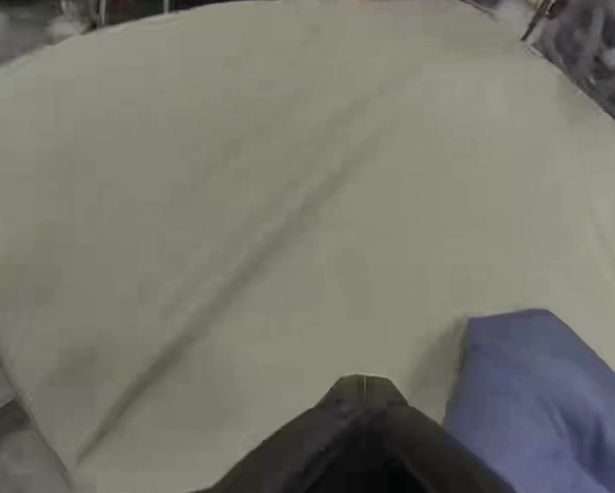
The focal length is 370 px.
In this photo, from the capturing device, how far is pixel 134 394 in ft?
0.491

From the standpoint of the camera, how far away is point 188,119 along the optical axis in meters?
0.254

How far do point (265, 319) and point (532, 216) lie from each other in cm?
28.1

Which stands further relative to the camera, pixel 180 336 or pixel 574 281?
pixel 574 281

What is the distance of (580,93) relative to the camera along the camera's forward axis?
2.219ft

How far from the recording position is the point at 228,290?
0.190m

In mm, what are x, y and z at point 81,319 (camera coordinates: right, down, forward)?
(-111, 36, 160)

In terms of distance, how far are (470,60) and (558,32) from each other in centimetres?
72.8

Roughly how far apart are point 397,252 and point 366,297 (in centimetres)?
4.4

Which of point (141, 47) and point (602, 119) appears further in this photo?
point (602, 119)

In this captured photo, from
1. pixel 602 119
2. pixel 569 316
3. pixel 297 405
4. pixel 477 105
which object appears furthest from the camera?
pixel 602 119

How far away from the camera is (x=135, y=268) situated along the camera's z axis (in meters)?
0.184

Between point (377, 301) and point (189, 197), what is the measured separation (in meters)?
0.128

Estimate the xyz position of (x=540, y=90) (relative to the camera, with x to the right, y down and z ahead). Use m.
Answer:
(0.438, -0.299, 0.565)

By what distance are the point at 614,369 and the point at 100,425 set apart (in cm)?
36.8

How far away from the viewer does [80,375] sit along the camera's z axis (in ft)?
0.480

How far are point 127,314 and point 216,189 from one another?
0.095 meters

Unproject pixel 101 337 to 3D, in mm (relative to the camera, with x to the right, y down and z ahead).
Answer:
(-99, 44, 158)

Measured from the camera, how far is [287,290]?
0.657 feet

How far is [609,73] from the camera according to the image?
752 millimetres

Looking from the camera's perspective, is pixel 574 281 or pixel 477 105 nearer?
pixel 574 281

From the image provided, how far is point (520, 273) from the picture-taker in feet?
0.874

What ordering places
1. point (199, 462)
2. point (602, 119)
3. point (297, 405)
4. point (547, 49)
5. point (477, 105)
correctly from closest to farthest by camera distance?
point (199, 462) → point (297, 405) → point (477, 105) → point (602, 119) → point (547, 49)
